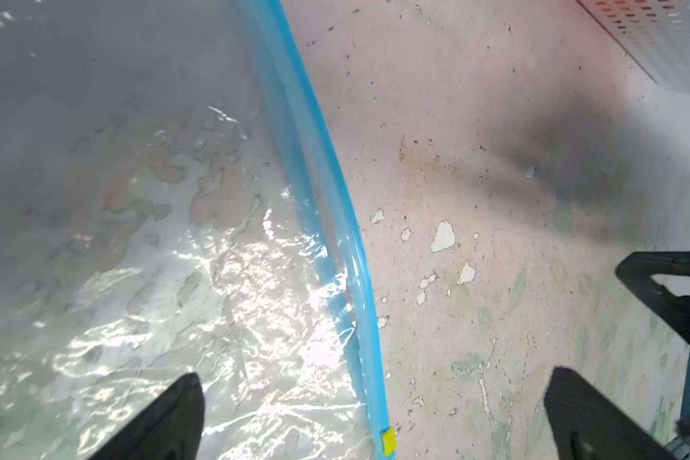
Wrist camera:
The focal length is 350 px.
How far to the left or right of where the gripper is pointing is the basket at (648, 0)? -> Maybe 19.5 centimetres right.
How much approach distance remains between the fingertips and the basket at (648, 0)? -> About 21.0 centimetres along the axis.
From the camera's perspective on the wrist, up or down to point at the basket at (648, 0)? -> Move up in the image.
